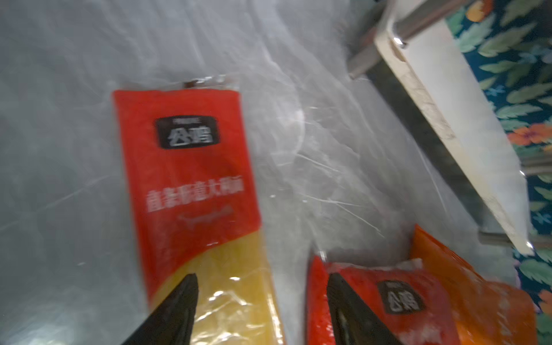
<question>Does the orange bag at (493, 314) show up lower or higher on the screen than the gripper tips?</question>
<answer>lower</answer>
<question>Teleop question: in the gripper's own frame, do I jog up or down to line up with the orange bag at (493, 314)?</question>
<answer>down</answer>
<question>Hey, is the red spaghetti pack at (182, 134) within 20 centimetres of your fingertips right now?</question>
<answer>yes</answer>
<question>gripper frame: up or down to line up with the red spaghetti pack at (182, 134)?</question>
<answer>up</answer>
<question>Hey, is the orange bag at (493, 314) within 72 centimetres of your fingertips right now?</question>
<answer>yes</answer>
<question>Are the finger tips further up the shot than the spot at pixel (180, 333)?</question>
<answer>yes</answer>
